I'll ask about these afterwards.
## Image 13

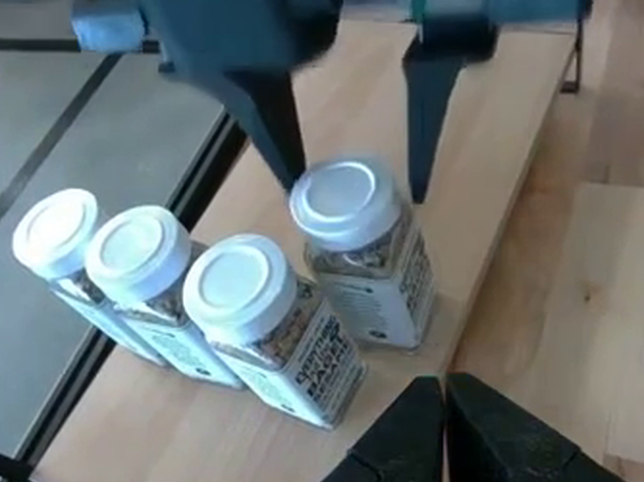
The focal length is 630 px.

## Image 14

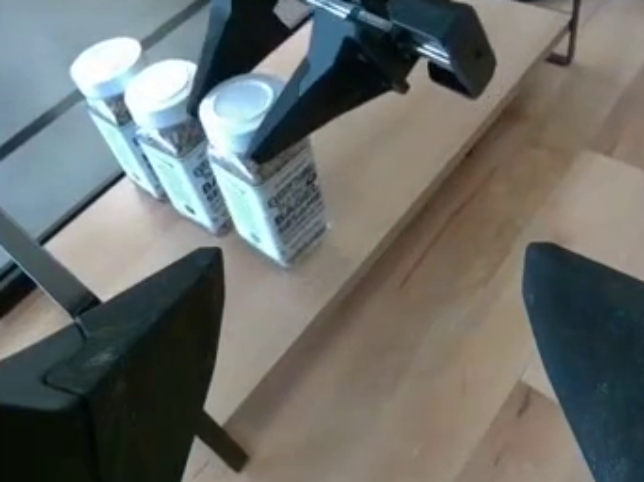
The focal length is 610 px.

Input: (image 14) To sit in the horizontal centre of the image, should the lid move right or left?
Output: right
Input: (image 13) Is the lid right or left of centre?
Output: left
